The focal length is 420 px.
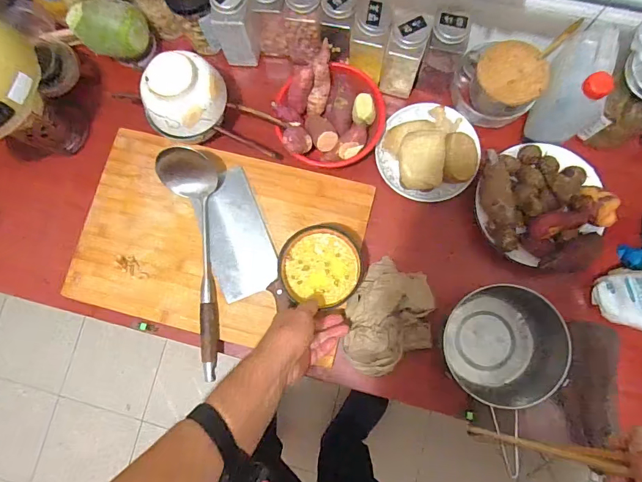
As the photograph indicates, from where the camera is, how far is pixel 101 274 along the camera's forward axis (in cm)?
69.2

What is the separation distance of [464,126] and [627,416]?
53.6 centimetres

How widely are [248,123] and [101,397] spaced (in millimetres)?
1180

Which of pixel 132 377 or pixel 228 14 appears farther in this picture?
pixel 132 377

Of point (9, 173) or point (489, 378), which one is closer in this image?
point (489, 378)

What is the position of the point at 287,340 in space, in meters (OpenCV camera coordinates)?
(-0.039, 0.116, 0.489)

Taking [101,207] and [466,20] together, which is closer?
[466,20]

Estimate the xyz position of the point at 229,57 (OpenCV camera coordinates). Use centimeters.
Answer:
(-16.4, -32.9, 75.2)

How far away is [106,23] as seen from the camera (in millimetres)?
672

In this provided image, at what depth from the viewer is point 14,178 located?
75.6 cm

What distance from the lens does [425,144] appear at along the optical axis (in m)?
0.637

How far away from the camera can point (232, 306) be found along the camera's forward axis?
67.0cm

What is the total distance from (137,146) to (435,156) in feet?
1.696

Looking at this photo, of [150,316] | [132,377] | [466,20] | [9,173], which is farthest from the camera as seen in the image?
[132,377]

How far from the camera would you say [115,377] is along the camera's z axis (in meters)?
1.441

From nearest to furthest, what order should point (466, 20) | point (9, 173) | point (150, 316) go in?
point (466, 20) → point (150, 316) → point (9, 173)

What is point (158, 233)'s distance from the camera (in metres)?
0.708

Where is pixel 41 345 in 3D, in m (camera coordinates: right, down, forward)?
(-0.978, 0.367, 1.463)

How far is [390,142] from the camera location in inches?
27.20

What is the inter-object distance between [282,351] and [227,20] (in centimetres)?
52.1

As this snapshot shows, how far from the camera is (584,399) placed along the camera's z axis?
638mm

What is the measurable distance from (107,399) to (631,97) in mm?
1630

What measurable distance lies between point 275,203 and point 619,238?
566 mm
